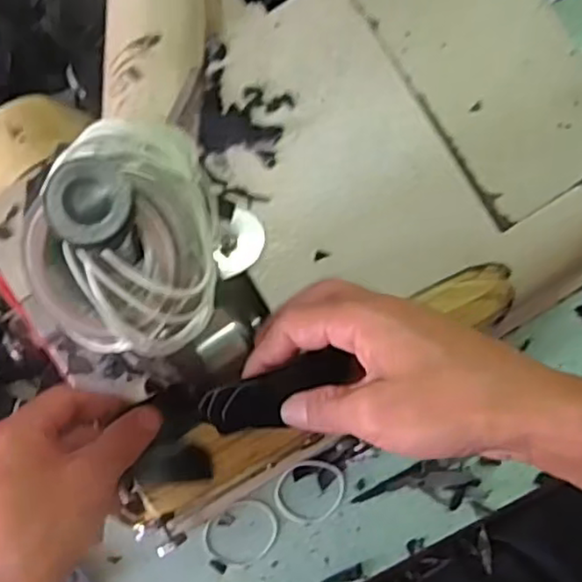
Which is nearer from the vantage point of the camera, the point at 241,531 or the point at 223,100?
the point at 223,100

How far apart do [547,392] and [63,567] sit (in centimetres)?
22.2

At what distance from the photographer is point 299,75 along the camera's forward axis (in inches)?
16.53

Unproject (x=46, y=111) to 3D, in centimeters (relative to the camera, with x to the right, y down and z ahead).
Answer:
(-14.8, -10.1, 42.1)

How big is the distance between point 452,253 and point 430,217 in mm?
24

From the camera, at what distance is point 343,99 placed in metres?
0.42

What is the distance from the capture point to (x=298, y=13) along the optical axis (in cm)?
42.8

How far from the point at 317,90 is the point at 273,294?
116 mm

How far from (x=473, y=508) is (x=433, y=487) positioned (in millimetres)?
36

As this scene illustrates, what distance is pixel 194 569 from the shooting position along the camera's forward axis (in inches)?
19.19

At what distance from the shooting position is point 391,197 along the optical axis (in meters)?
0.41

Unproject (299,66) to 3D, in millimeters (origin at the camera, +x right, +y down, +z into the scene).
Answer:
(2, -119, 421)

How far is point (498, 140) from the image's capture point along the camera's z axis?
1.374 ft

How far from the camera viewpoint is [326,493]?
50.9 cm

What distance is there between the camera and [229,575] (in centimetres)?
49.0

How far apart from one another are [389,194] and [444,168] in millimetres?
34

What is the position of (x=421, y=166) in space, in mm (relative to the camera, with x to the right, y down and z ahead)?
(70, -63, 415)

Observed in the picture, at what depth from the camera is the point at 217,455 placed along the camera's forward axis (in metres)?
0.37

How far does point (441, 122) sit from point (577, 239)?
0.326 ft

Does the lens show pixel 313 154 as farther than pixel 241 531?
No
